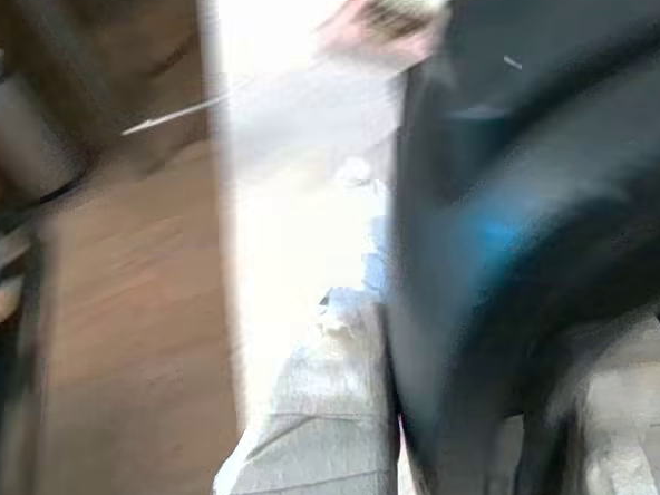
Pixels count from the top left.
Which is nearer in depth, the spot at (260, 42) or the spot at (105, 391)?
spot at (260, 42)

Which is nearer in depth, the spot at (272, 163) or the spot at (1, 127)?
spot at (272, 163)

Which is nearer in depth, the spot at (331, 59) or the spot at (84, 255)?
spot at (331, 59)

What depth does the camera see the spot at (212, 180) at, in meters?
1.80

